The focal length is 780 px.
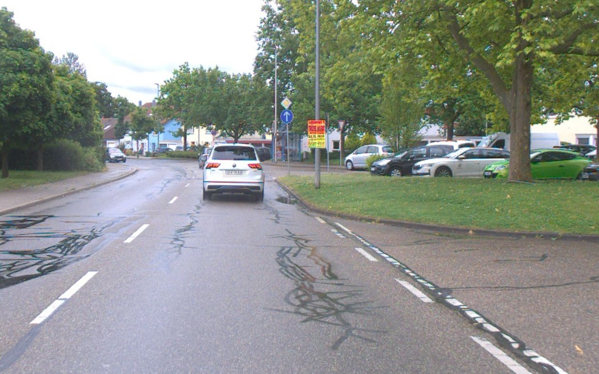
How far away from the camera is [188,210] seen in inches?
757

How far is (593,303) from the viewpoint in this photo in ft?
27.6

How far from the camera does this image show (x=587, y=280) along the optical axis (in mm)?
10002

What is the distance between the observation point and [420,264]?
36.6 feet

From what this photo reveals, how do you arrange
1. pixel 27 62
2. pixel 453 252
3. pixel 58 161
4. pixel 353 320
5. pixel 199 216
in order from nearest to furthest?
1. pixel 353 320
2. pixel 453 252
3. pixel 199 216
4. pixel 27 62
5. pixel 58 161

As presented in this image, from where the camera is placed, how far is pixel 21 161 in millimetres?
41481

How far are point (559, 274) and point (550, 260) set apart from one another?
1041mm

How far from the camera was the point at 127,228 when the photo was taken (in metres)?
15.1

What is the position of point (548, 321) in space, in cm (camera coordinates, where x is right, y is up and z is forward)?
(231, -119, 754)

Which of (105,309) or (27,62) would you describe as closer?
(105,309)

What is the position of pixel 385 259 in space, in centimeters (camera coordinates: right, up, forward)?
(123, -99, 1151)

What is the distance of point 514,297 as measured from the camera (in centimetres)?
878

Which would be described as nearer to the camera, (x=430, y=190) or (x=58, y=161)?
(x=430, y=190)

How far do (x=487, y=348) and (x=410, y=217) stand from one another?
10.4 m

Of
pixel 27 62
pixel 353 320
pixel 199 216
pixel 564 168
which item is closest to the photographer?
pixel 353 320

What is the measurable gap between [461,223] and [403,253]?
4.19m

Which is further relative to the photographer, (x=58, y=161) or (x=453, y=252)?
(x=58, y=161)

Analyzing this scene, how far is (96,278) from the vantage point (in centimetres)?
935

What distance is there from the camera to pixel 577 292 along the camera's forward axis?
9.17m

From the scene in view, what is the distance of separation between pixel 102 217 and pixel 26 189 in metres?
11.2

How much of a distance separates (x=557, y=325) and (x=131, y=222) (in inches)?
420

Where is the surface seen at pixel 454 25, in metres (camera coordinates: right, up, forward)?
(4.82, 4.78, 24.55)

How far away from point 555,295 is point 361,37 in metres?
20.0
